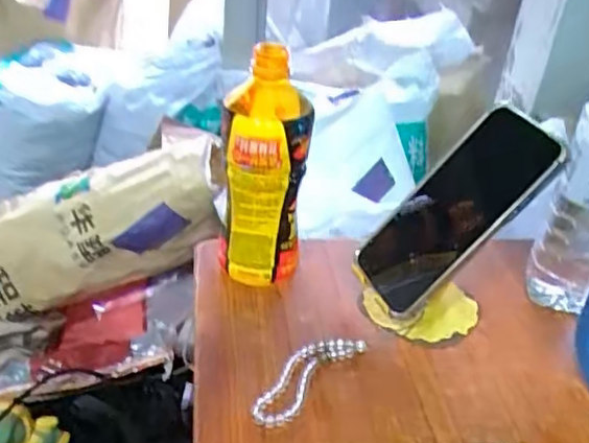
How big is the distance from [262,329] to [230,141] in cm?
14.8

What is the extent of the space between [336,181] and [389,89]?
31.4 centimetres

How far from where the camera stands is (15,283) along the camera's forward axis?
2.632 ft

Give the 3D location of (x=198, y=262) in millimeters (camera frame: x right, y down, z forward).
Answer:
(-83, 36, 539)

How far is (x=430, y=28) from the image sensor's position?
145.8 cm

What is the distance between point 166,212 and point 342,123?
1.139ft

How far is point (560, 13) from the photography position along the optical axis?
1569mm

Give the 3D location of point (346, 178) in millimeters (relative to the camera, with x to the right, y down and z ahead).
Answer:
(74, -62, 908)

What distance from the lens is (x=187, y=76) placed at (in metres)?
1.293

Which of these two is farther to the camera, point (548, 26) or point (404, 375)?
point (548, 26)

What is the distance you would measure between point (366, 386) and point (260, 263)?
0.134 metres

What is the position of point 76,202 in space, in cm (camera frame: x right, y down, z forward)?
(-26.9, -2.4, 76.9)

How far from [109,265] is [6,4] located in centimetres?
98.8

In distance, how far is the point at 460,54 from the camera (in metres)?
1.468

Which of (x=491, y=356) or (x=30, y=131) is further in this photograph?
(x=30, y=131)

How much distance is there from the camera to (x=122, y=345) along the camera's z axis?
0.770m

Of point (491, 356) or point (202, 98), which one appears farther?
point (202, 98)

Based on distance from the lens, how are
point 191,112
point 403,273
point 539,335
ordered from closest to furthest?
point 539,335 → point 403,273 → point 191,112

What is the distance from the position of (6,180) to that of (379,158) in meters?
0.821

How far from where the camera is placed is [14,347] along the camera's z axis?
783 mm

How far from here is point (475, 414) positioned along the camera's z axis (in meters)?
0.429

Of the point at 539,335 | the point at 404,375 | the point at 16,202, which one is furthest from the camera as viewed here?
the point at 16,202

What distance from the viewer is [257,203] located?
48.9cm
